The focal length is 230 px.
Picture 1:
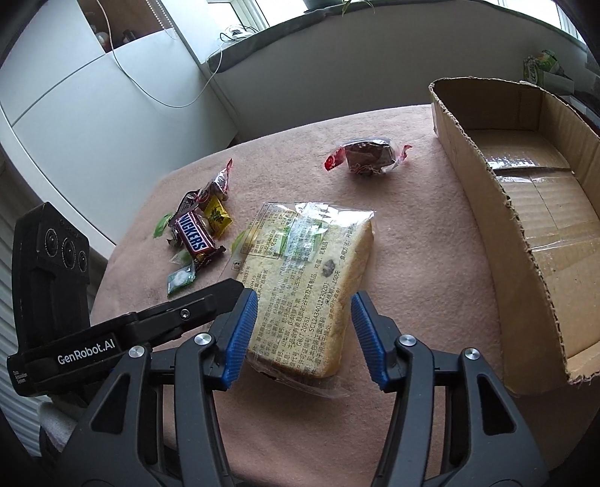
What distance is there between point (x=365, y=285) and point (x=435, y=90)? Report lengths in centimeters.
20.0 centimetres
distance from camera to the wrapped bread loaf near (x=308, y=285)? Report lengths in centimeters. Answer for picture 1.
12.3 centimetres
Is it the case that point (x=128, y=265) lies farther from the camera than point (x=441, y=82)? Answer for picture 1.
yes
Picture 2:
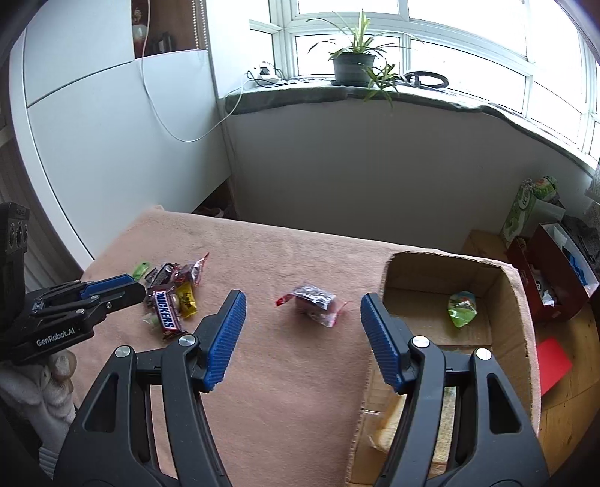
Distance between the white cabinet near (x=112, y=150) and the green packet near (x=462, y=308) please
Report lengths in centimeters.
70.1 centimetres
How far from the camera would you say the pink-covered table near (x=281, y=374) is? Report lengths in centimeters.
21.1 centimetres
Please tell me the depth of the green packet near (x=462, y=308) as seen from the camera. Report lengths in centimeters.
21.2 centimetres
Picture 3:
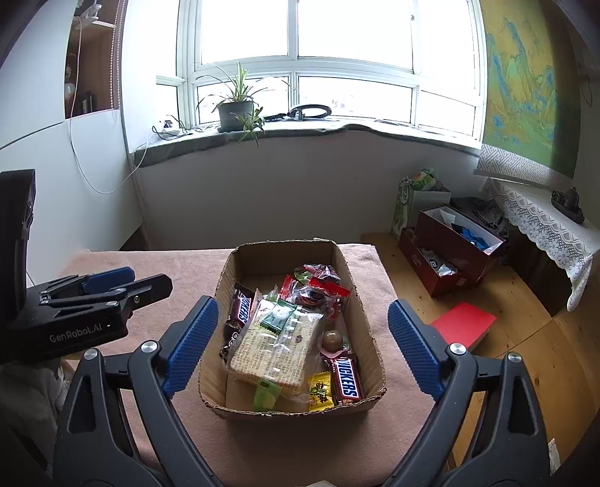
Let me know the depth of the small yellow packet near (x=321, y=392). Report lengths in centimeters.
19.9 centimetres
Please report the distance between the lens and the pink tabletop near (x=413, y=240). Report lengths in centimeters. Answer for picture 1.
15.1 centimetres
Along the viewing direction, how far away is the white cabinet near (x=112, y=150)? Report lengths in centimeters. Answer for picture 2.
37.1 centimetres
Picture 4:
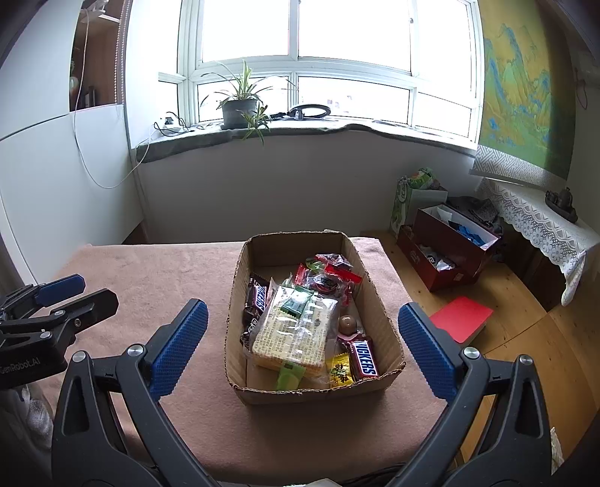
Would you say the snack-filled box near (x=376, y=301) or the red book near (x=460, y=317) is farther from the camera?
the red book
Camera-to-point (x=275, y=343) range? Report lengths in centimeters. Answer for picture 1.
11.0 centimetres
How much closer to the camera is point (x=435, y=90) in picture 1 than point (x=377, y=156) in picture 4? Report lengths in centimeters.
66.1 centimetres
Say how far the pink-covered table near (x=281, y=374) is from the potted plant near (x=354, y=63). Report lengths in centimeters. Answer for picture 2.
76.0 centimetres
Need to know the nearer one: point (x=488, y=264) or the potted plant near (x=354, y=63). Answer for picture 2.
point (x=488, y=264)
